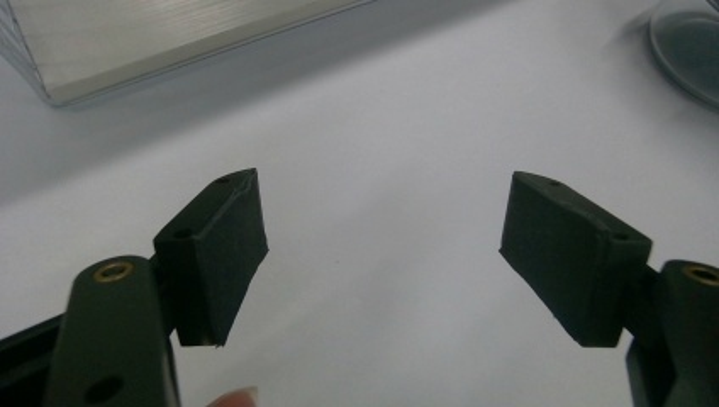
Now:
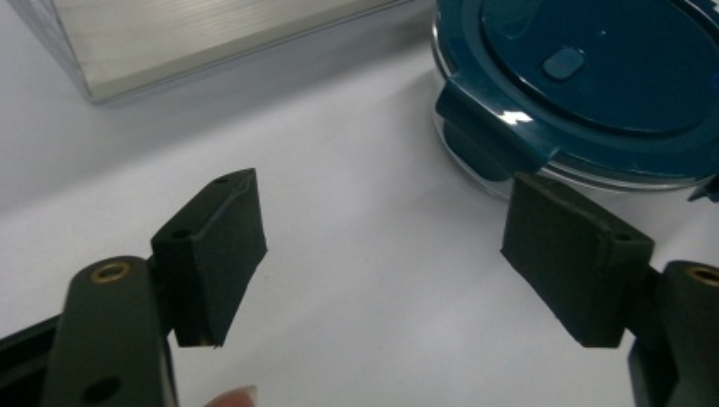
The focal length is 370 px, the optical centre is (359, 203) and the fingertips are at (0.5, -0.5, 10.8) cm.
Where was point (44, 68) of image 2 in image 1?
[0, 70]
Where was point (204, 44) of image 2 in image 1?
[171, 44]
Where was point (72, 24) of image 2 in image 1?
[28, 24]
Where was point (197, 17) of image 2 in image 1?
[163, 16]
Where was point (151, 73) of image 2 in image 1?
[114, 75]
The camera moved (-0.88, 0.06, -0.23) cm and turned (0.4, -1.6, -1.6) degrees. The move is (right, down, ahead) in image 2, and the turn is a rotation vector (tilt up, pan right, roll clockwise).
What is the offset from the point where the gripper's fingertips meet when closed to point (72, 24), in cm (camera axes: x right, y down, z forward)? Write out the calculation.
Same point in image 1: (28, 24)
Lens distortion: small, but the parallax is too slight for a reliable depth
Depth by eye: about 21.2 cm
Right of the camera: about -16.7 cm
Down from the camera: about -10.4 cm
Offset = (right, down, depth) - fingertips = (-16.7, -10.4, 21.2) - (0.5, -0.5, 10.8) = (-17.2, -9.9, 10.4) cm
Between the fingers? no
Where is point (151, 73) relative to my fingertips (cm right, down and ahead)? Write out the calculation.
Same point in image 1: (114, 75)
Lens distortion: small
Corrected for the turn = (114, 75) rotated by (-0.4, 1.6, 1.6) degrees = (133, 74)
Shift in x = 133 - 151 = -18 px
Pixels from centre = 133 - 359 = -226 px
Depth = (focal length * move right - pixels from centre * move ahead) / shift = (370 * (-0.88) - (-226) * (-0.23)) / (-18) = (-325.6 - 51.98) / (-18) = -377.58 / (-18) = 21.0 cm
Right of the camera: about -11.9 cm
Down from the camera: about -7.5 cm
Offset = (right, down, depth) - fingertips = (-11.9, -7.5, 21.0) - (0.5, -0.5, 10.8) = (-12.4, -7.0, 10.2) cm
Between the fingers? no
